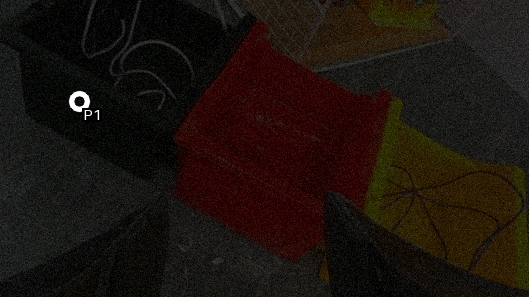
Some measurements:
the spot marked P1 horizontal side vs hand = left
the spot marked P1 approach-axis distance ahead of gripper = 116 mm
